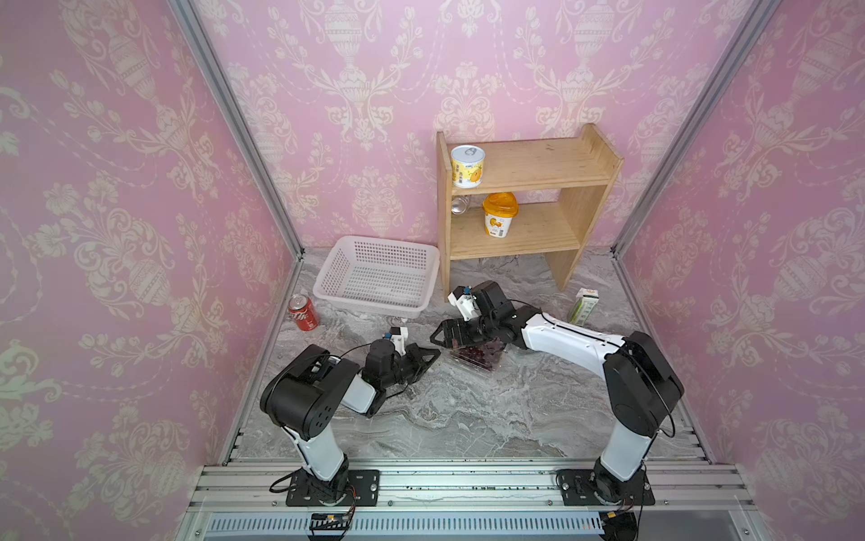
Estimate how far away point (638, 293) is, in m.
1.159
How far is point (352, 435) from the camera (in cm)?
83.1
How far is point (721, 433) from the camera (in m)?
0.821
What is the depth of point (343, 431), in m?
0.840
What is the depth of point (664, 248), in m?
1.029
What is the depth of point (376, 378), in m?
0.742
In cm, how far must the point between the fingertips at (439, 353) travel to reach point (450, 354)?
5.0
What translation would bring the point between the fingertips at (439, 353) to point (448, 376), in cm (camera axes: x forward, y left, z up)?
1.7, -2.7, -6.6
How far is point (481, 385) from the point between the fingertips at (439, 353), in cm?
14.5
